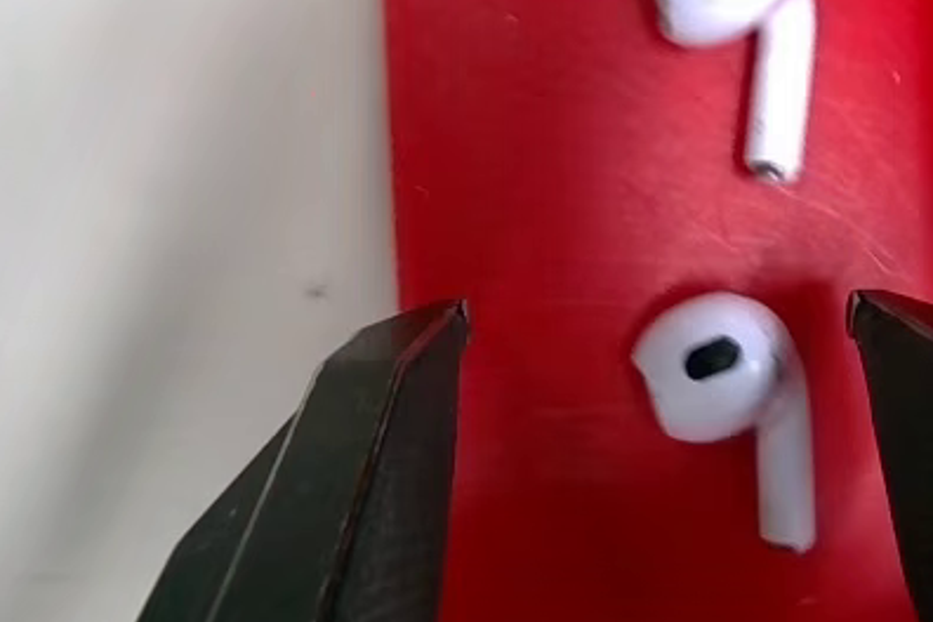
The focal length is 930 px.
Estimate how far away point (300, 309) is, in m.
0.113
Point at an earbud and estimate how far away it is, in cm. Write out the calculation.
Pixel: (719, 364)
Edge pixels: (691, 299), (794, 550)
Size in pixels = √((794 − 691)² + (550 − 299)²) = 271 px
Physical size ≈ 3.1 cm
Depth = focal length × physical size / size in pixels = 930 × 3.1 / 271 = 10.6 cm
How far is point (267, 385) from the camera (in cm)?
11.3
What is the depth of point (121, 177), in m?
0.112
